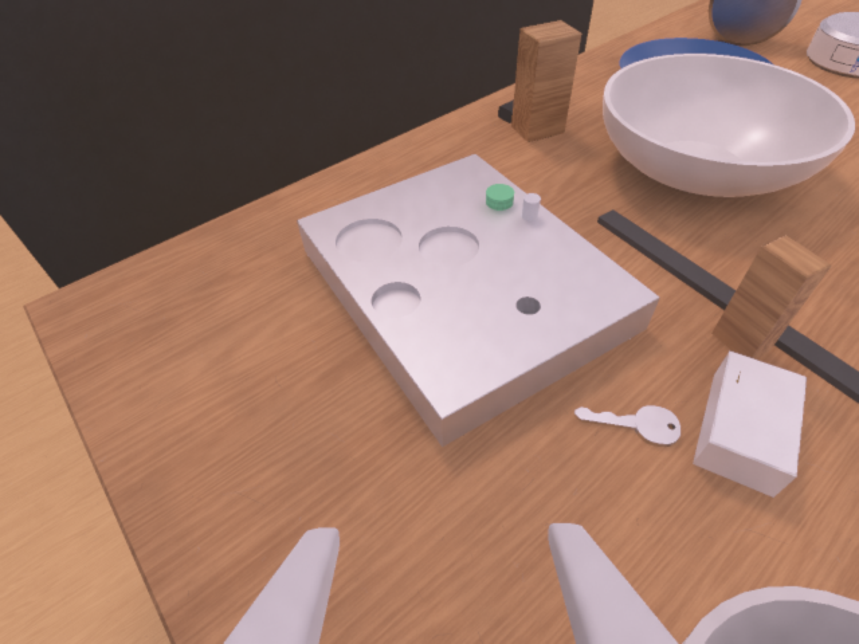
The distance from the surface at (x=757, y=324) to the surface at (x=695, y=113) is 0.256 m.
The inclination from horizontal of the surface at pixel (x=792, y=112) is 59 deg.
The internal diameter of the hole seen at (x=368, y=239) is 0.043 m.
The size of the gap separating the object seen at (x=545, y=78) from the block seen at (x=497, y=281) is 0.078 m.
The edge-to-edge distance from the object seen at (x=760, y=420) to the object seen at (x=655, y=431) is 0.009 m.
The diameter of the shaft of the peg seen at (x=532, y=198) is 0.011 m.
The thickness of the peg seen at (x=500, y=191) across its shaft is 0.019 m.
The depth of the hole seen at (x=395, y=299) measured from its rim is 0.006 m.
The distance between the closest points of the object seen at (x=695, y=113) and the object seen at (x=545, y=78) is 0.029 m.
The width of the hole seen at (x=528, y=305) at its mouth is 0.014 m.
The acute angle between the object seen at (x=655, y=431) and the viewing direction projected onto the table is 76 deg.
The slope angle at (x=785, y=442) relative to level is 0 deg.
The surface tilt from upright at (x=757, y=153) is 61 deg.
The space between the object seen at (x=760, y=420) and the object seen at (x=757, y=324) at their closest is 0.017 m.
